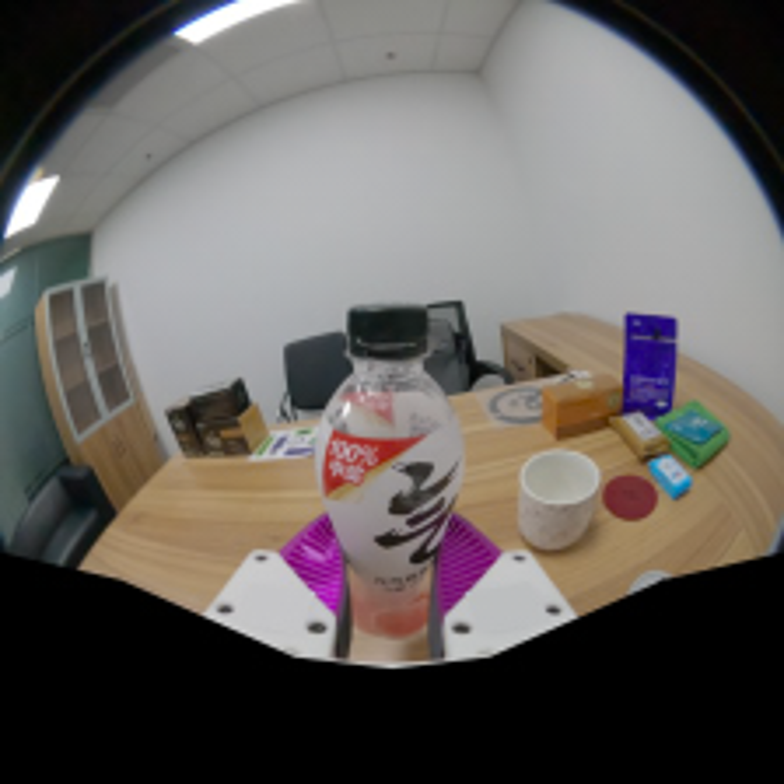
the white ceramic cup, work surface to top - 89 mm
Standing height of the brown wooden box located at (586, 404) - 77 mm
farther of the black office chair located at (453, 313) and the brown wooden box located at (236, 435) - the black office chair
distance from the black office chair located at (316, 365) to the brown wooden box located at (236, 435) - 982 mm
